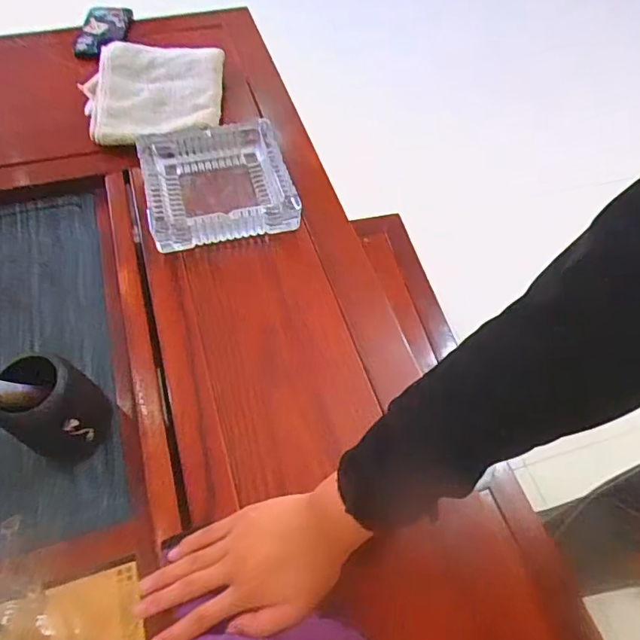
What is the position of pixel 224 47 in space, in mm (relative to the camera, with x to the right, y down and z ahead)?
(-158, -449, 814)

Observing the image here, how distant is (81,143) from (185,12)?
18.75 inches

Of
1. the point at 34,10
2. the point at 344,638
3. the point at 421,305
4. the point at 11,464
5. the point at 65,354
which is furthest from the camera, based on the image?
the point at 34,10

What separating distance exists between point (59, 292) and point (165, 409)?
0.777 feet

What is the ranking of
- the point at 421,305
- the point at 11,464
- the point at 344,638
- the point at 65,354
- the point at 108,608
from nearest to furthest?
the point at 344,638, the point at 108,608, the point at 11,464, the point at 65,354, the point at 421,305

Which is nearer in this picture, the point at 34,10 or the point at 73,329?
the point at 73,329

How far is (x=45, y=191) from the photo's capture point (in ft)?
2.243

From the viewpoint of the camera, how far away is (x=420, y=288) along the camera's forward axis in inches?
39.74

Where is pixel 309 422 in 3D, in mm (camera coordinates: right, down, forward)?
(-10, 102, 494)

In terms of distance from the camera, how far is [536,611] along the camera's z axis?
40.8 centimetres

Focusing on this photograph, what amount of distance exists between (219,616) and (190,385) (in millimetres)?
213

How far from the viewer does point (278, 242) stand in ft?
2.034

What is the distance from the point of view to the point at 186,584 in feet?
1.276

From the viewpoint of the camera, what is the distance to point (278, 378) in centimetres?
53.1

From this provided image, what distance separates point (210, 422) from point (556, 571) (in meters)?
0.336

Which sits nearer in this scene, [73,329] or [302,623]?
[302,623]

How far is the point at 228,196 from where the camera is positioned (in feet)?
2.154

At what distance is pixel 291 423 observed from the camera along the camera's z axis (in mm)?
492

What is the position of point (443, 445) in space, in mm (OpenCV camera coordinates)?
(80, 81, 321)

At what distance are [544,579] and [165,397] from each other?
38.3 cm

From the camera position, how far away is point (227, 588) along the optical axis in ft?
1.259

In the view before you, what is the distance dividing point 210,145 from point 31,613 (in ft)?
1.831

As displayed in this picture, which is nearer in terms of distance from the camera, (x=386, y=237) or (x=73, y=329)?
(x=73, y=329)
